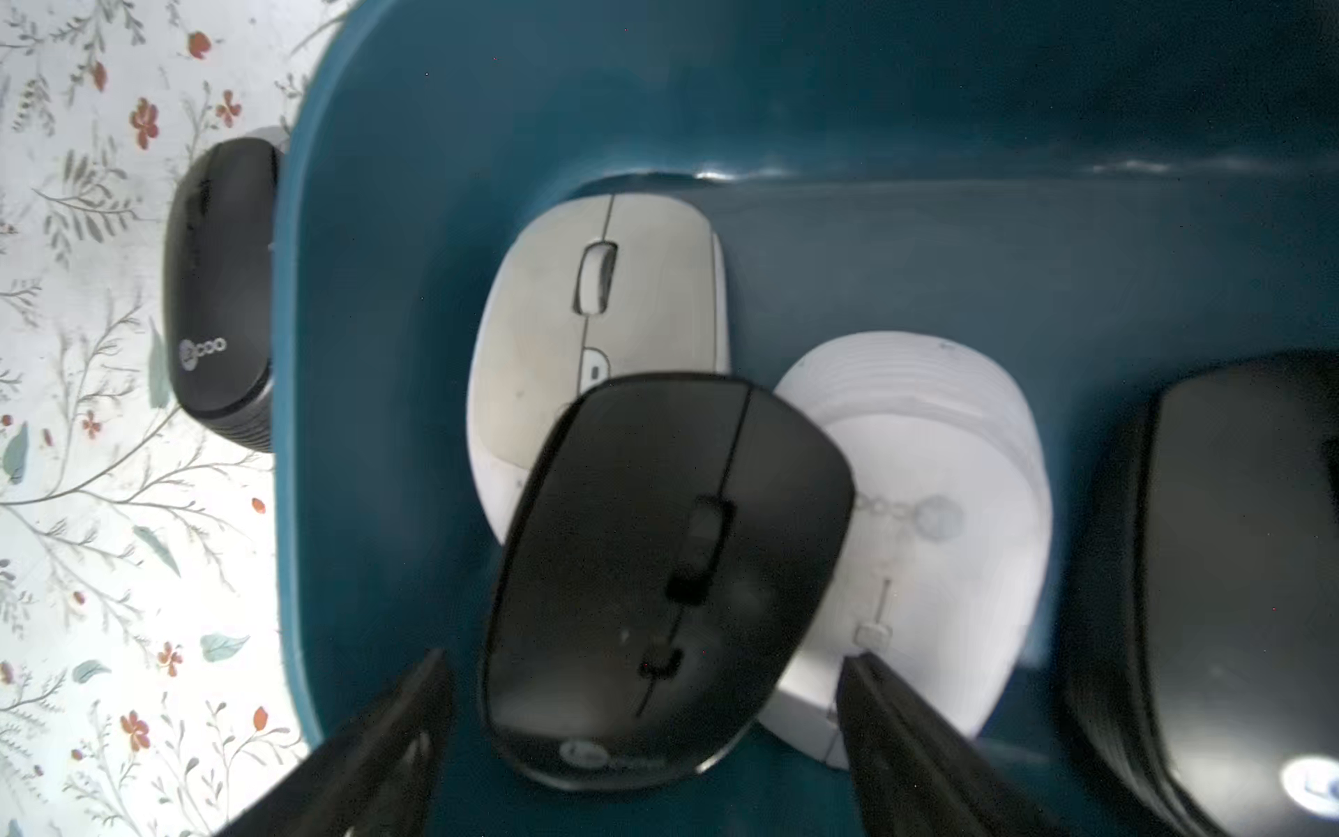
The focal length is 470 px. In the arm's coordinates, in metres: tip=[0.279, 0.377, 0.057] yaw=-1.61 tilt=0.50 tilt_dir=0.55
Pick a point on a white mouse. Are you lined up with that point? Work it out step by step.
White mouse: pixel (607, 298)
Where the gripper would land: (696, 589)
Offset right in the picture ~ -0.015 m
Offset up in the picture ~ 0.074 m
Picture right, in the arm's axes = (cos(yaw), sin(yaw)) = (cos(-1.61), sin(-1.61)) = (-0.039, -0.999)
Picture up, in the arm's axes = (-sin(yaw), cos(yaw)) = (0.999, -0.039)
Move = offset right * picture right + offset up * picture up = -0.015 * (-0.039, -0.999) + 0.074 * (0.999, -0.039) = (0.075, 0.012) m
Goal = tip + move = (0.279, 0.377) + (0.075, 0.012) = (0.354, 0.389) m
Length of the move = sqrt(0.075**2 + 0.012**2) = 0.076 m
Lined up (within 0.02 m)? 0.076 >= 0.02, so no
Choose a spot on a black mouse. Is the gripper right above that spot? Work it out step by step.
Black mouse: pixel (220, 222)
Where the gripper would land: (696, 589)
Offset right in the picture ~ -0.149 m
Offset up in the picture ~ 0.102 m
Picture right, in the arm's axes = (cos(yaw), sin(yaw)) = (cos(-1.61), sin(-1.61)) = (-0.039, -0.999)
Picture up, in the arm's axes = (-sin(yaw), cos(yaw)) = (0.999, -0.039)
Move = offset right * picture right + offset up * picture up = -0.149 * (-0.039, -0.999) + 0.102 * (0.999, -0.039) = (0.108, 0.145) m
Goal = tip + move = (0.279, 0.377) + (0.108, 0.145) = (0.387, 0.522) m
Length of the move = sqrt(0.108**2 + 0.145**2) = 0.181 m
Lined up (within 0.02 m)? 0.181 >= 0.02, so no
